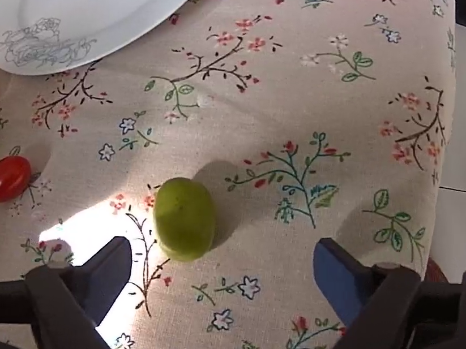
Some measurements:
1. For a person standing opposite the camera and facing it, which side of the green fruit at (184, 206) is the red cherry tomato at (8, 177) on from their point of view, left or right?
Right
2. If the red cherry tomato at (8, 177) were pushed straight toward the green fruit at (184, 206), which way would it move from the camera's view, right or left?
Right
